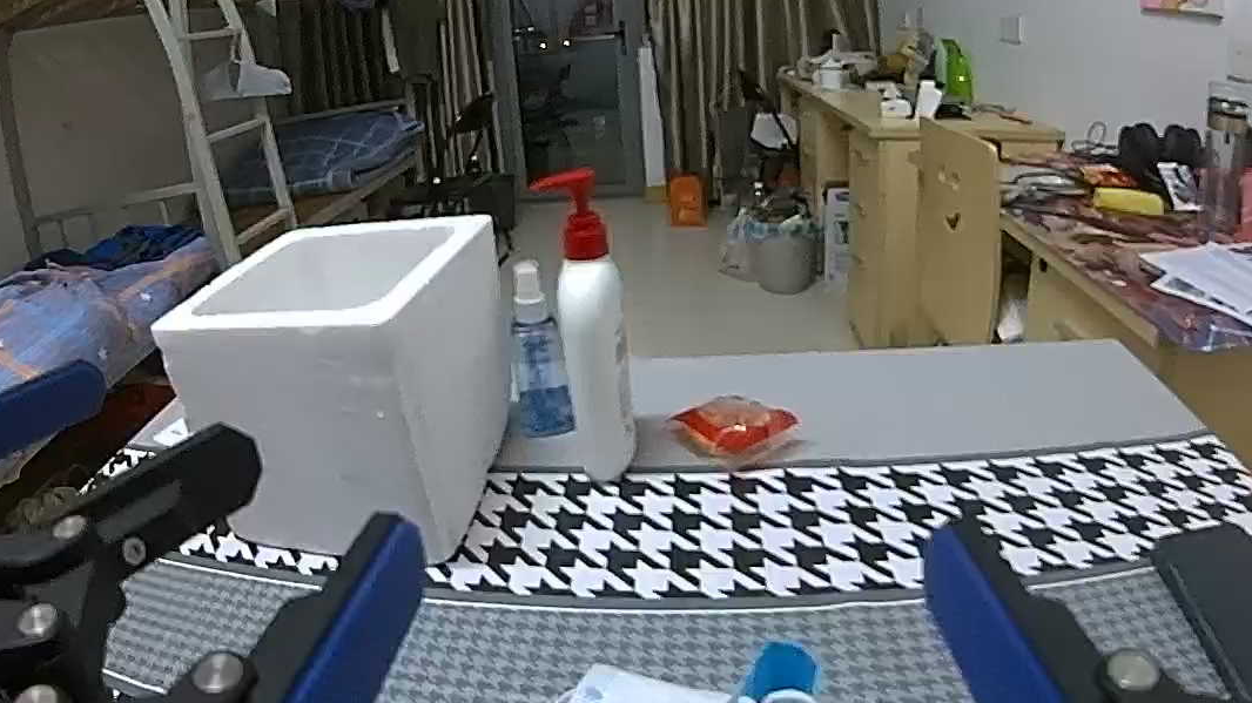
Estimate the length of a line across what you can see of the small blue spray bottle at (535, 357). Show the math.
True size ≈ 13.0 cm
Opposite edges: (521, 260), (548, 436)
Apparent size = √((548 - 521)² + (436 - 260)²) = 178 px
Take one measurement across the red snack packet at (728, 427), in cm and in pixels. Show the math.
True size ≈ 7.5 cm
Opposite edges: (680, 413), (782, 444)
Apparent size = √((782 - 680)² + (444 - 413)²) = 107 px
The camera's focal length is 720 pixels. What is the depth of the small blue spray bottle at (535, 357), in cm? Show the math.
Distance from the camera = focal length × true size / apparent size = 720 × 13.0 / 178 = 52.6 cm
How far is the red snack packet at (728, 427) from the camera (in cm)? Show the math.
Distance from the camera = focal length × true size / apparent size = 720 × 7.5 / 107 = 50.5 cm
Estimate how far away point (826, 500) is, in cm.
43.5
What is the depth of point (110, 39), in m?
2.161
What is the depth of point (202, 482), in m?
0.118
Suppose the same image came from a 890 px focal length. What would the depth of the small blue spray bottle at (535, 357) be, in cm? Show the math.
Distance from the camera = focal length × true size / apparent size = 890 × 13.0 / 178 = 65.0 cm
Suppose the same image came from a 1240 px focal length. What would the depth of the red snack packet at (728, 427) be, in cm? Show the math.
Distance from the camera = focal length × true size / apparent size = 1240 × 7.5 / 107 = 86.9 cm
